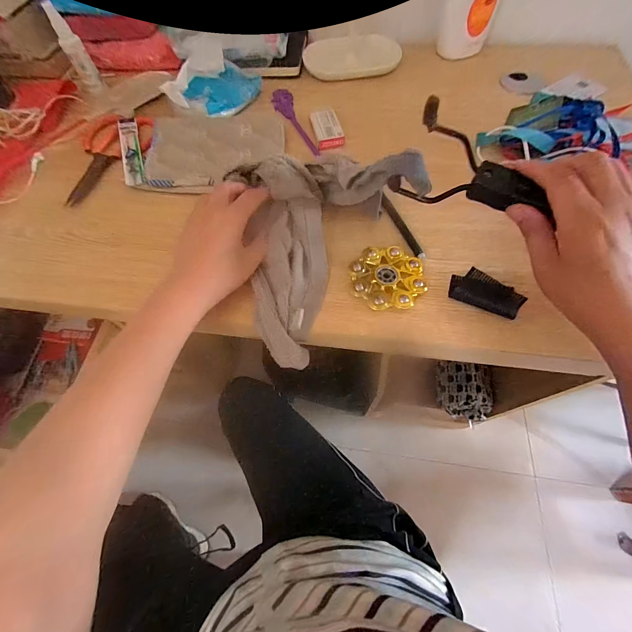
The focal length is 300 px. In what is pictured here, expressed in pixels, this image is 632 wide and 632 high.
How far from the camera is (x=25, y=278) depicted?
353 millimetres

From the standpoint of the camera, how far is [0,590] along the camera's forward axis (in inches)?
6.62

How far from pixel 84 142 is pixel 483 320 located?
1.915ft

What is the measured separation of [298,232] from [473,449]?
0.962 meters

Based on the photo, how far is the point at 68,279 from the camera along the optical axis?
0.360m

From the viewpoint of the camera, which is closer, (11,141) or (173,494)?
(11,141)

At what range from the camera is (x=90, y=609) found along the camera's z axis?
0.704 ft

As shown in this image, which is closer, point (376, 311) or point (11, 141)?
point (376, 311)

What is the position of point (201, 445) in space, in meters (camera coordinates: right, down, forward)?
(-0.441, 0.496, 1.151)

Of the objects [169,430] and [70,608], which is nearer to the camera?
[70,608]

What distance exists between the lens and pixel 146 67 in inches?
20.87

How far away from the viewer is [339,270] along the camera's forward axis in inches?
13.00

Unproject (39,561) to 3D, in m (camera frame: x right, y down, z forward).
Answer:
(-0.169, 0.150, 0.183)

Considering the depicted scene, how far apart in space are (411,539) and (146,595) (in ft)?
2.028

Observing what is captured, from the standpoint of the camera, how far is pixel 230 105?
0.451m

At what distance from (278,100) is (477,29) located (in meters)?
0.345

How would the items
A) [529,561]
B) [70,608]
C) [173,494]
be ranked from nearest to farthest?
[70,608], [529,561], [173,494]

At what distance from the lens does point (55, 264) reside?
1.176ft

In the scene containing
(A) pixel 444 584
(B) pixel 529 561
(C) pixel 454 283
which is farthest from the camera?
(B) pixel 529 561

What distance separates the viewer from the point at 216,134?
1.399ft

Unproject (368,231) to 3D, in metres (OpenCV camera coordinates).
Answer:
(0.063, -0.100, 0.356)

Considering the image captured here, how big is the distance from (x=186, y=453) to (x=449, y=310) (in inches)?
45.33

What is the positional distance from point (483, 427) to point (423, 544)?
613 mm
